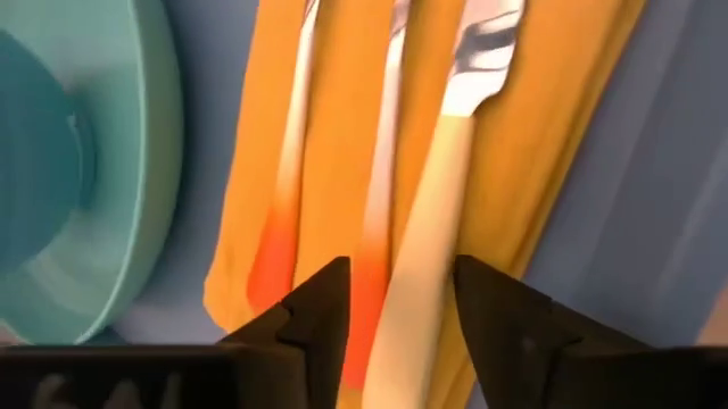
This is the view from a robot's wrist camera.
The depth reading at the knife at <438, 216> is 105 mm.
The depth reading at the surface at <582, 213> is 97 mm.
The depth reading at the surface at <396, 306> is 110 mm.
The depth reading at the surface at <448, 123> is 105 mm.
